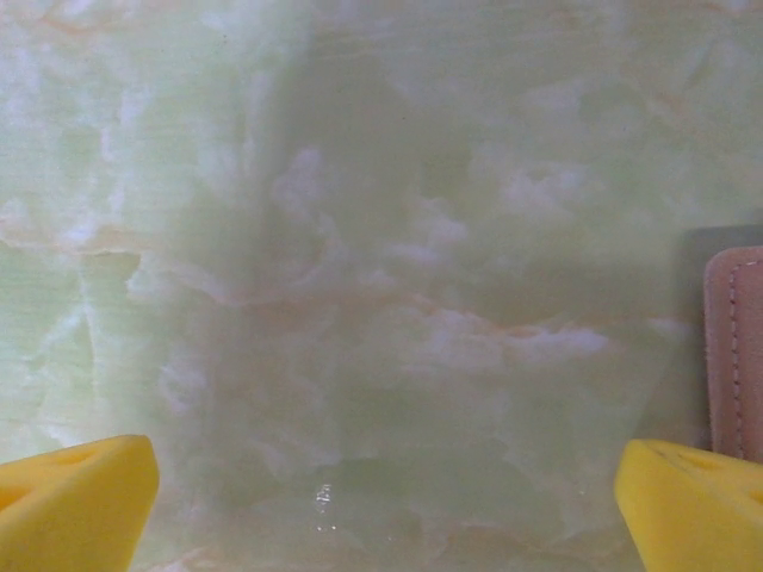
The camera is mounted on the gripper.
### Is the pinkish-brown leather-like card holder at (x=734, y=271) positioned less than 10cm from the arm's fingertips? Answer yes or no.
yes

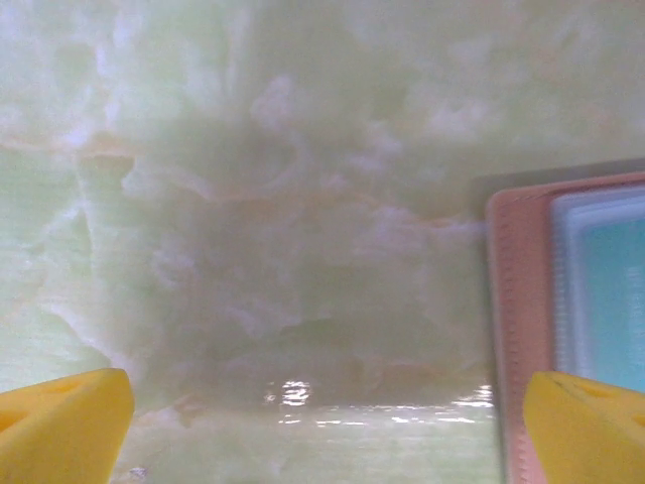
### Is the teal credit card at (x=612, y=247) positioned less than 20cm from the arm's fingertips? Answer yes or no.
yes

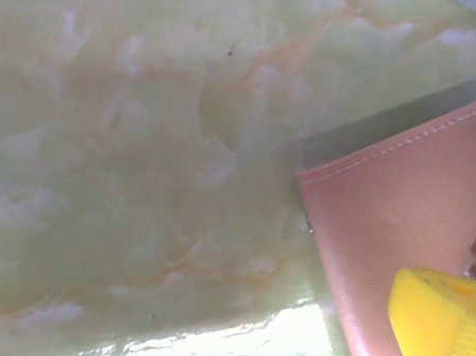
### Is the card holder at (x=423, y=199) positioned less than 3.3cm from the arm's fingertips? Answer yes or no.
no

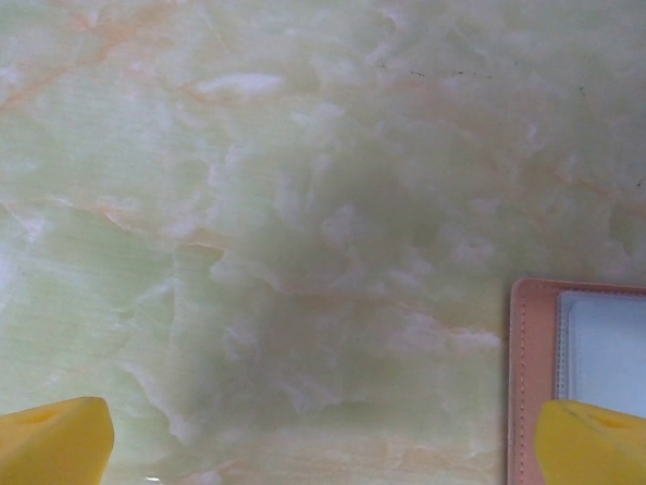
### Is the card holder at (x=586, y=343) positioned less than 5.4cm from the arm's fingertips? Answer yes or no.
no

